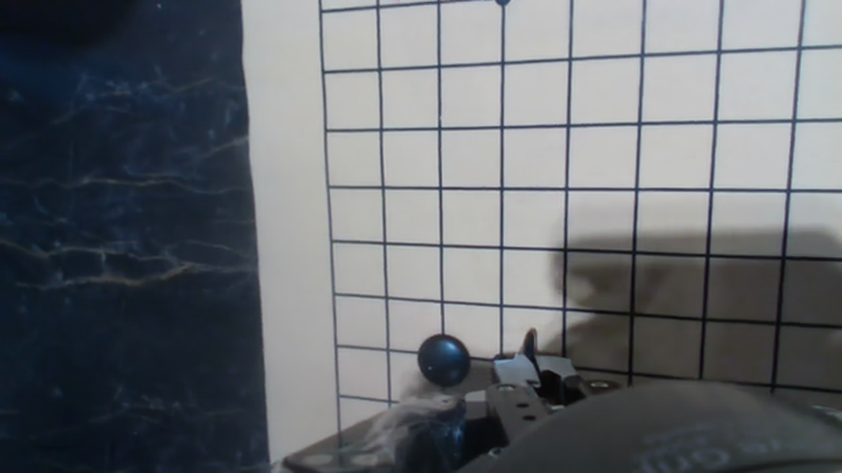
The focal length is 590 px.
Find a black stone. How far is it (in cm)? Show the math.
Location: (445, 355)
Opposite edges: (424, 340), (464, 380)
Apparent size = sqrt((464 - 424)**2 + (380 - 340)**2) = 57 px
Physical size ~ 2.2 cm
Distance from the camera = focal length * physical size / apparent size = 590 * 2.2 / 57 = 22.8 cm
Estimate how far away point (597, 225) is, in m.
0.22
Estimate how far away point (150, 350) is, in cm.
28.3
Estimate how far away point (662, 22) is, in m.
0.20
